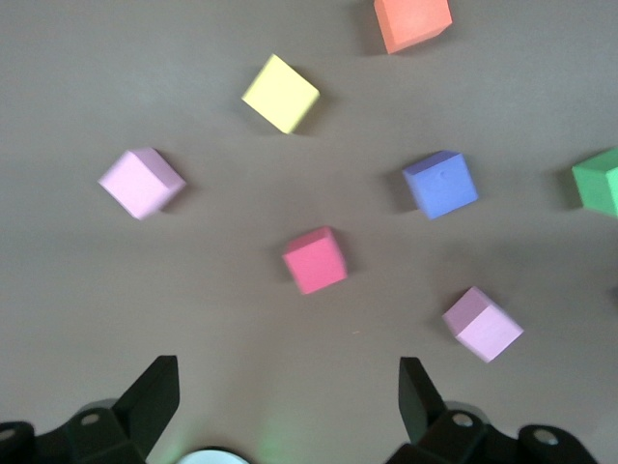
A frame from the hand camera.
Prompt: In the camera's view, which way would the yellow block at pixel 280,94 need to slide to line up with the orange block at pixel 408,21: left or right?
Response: right

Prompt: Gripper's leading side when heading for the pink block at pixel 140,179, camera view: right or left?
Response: left

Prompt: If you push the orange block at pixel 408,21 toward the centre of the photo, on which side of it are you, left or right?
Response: right

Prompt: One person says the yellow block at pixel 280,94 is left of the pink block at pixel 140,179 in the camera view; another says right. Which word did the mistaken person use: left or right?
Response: left

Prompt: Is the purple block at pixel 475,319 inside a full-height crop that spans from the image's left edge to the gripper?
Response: no

